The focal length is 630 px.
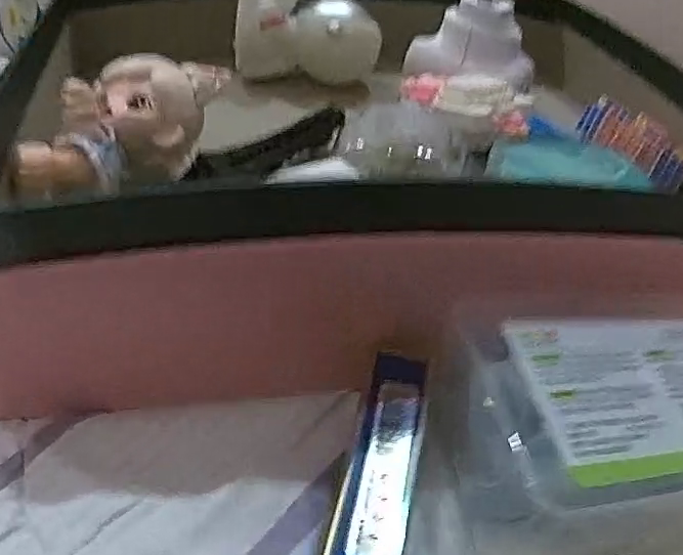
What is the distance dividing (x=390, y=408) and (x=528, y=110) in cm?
16.9

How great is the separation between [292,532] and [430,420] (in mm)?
46

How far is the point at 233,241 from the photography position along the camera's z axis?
0.124 meters

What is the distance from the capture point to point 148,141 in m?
0.189

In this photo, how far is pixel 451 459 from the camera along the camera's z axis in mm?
141

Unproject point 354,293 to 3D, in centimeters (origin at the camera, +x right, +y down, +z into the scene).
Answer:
(0.3, 0.3, 13.7)

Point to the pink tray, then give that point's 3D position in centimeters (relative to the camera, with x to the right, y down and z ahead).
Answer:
(392, 326), at (1.2, 1.1, 14.4)

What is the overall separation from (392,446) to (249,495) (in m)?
0.033

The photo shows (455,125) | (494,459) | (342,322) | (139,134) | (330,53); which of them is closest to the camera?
(494,459)

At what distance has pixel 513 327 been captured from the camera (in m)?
0.137

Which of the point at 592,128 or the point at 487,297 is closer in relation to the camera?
the point at 487,297

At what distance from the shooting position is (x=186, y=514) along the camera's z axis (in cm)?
12.2

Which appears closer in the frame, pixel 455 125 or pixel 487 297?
pixel 487 297

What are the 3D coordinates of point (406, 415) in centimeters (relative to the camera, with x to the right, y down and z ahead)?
(1.4, 2.9, 13.1)

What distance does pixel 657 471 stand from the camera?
111mm

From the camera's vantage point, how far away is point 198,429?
14.0 centimetres

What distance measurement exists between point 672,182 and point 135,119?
201mm

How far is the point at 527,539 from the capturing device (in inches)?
5.04
